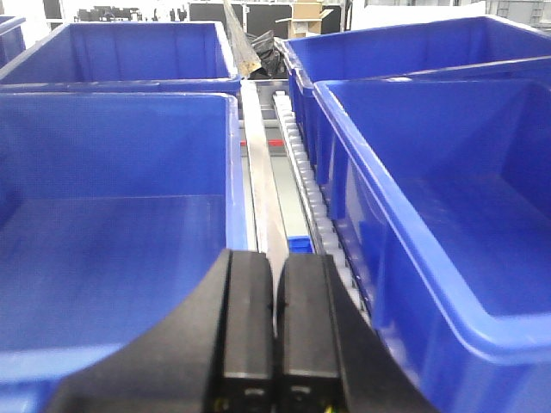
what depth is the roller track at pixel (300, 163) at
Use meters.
around 0.753 meters
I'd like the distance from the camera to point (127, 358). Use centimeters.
around 7.0 centimeters
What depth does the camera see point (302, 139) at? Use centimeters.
around 83.1 centimeters
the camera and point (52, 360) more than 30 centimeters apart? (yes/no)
no
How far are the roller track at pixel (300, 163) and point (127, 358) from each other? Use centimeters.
around 69.2 centimeters
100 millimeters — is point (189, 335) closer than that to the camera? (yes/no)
yes
